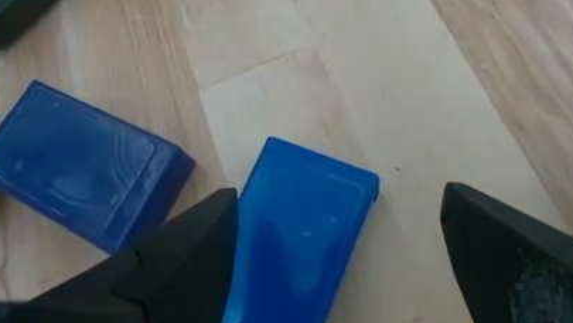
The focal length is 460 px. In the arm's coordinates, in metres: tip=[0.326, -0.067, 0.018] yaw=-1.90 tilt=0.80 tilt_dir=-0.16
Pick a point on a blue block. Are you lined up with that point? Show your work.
Blue block: at (289, 252)
Where the gripper would land if it went straight down: (348, 213)
Gap right in the picture ≈ -0.015 m
Gap up in the picture ≈ -0.011 m
Picture right, in the arm's axes = (cos(yaw), sin(yaw)) = (cos(-1.90), sin(-1.90)) = (-0.323, -0.946)
Picture up, in the arm's axes = (-sin(yaw), cos(yaw)) = (0.946, -0.323)
Move = gap right × picture right + gap up × picture up = -0.015 × (-0.323, -0.946) + (-0.011) × (0.946, -0.323) = (-0.006, 0.018) m
New position = tip + move = (0.326, -0.067) + (-0.006, 0.018) = (0.320, -0.049) m
Length of the move = √((-0.006)² + 0.018²) = 0.019 m
Lined up (within 0.02 m)? 0.019 < 0.02, so yes
